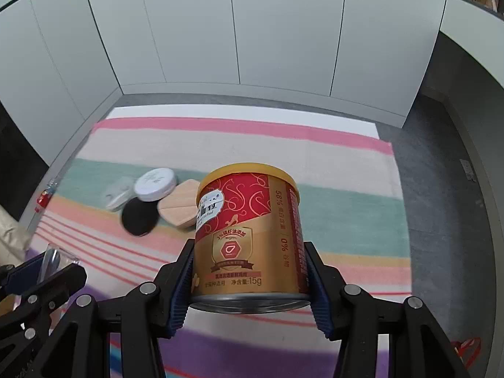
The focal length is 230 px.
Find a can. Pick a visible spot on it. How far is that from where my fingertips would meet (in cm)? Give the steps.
Where the fingertips would meet: at (249, 249), depth: about 12.9 cm
Can: at (249, 254), depth: about 8.0 cm
Ahead = object depth - fingertip depth = 8.0 - 12.9 = -4.9 cm
Right of the fingertips: about 0.0 cm
Down from the fingertips: about -1.2 cm
Total distance = sqrt(ahead^2 + right^2 + down^2) = sqrt((-4.9)^2 + 0.0^2 + (-1.2)^2) = 5.0 cm
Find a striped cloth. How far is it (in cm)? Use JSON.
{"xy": [241, 373], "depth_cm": 16.1}
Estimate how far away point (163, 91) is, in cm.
124.8
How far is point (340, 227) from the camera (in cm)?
24.1
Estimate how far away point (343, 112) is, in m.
1.04
